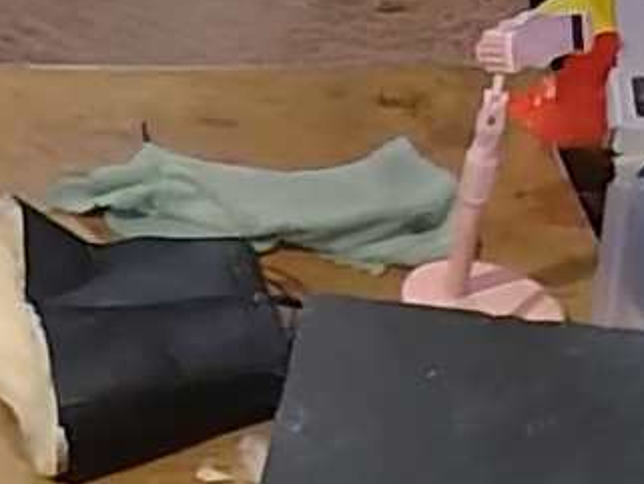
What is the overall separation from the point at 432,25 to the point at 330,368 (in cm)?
199.9

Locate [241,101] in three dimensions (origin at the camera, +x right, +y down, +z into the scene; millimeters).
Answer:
(-79, -138, 1147)

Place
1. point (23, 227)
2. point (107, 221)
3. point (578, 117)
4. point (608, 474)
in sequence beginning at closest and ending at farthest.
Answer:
point (608, 474) < point (23, 227) < point (107, 221) < point (578, 117)

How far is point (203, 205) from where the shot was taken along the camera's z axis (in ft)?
3.18

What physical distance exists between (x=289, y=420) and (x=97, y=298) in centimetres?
35.5

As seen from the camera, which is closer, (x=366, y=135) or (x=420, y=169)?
(x=420, y=169)

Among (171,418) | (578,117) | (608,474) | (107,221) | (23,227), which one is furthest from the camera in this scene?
(578,117)

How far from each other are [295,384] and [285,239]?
1.437 feet

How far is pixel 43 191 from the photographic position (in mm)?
1000

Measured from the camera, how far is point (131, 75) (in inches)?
46.17

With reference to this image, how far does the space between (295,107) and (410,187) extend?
0.20 meters

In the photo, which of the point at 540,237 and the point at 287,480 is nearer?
the point at 287,480

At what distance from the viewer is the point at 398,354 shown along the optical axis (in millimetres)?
528

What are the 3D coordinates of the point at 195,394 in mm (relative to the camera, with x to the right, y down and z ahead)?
(-84, 101, 776)

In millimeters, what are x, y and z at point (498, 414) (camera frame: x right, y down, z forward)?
(75, 73, 497)

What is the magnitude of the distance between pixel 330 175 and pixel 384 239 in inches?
3.56

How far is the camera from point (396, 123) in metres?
1.15

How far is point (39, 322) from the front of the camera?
797 millimetres

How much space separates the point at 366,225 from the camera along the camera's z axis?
953mm

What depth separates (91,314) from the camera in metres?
0.81

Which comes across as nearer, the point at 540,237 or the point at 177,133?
the point at 540,237

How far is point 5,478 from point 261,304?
0.21 m

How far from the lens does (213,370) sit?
2.583 feet
